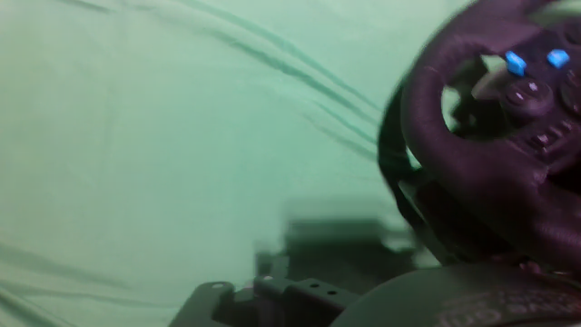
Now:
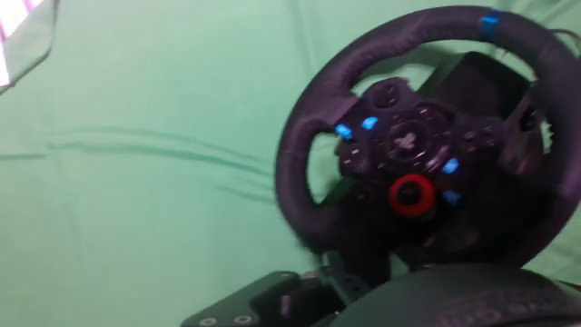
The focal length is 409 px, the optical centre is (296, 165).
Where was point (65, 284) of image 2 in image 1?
[79, 173]
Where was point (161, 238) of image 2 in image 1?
[211, 152]
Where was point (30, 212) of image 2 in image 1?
[66, 71]
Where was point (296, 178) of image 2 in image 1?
[436, 103]
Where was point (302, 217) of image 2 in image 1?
[444, 147]
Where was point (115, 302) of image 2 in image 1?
[131, 214]
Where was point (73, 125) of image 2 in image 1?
out of view
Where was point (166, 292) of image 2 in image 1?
[196, 221]
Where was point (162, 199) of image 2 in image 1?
[227, 106]
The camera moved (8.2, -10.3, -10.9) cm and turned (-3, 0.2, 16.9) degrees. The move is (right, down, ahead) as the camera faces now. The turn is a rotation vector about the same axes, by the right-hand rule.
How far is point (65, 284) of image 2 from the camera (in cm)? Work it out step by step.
Match in image 1: (79, 173)
Lens distortion: small
With the camera's turn undone = (79, 173) rotated by (3, -0.2, -16.9) degrees = (87, 215)
Disparity in y = 215 - 284 = -69 px
Pixels from centre = 215 - 165 = 50 px
Depth = (focal length * move down - pixels from centre * move ahead) / disparity = (409 * (-10.3) - 50 * (-10.9)) / (-69) = (-4212.7 - (-545)) / (-69) = -3667.7 / (-69) = 53.2 cm
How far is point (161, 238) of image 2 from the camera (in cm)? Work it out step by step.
Match in image 1: (211, 152)
Lens distortion: small
With the camera's turn undone = (211, 152) rotated by (3, -0.2, -16.9) degrees = (206, 156)
Disparity in y = 156 - 238 = -82 px
Pixels from centre = 156 - 165 = -9 px
Depth = (focal length * move down - pixels from centre * move ahead) / disparity = (409 * (-10.3) - (-9) * (-10.9)) / (-82) = (-4212.7 - 98.1) / (-82) = -4310.8 / (-82) = 52.6 cm
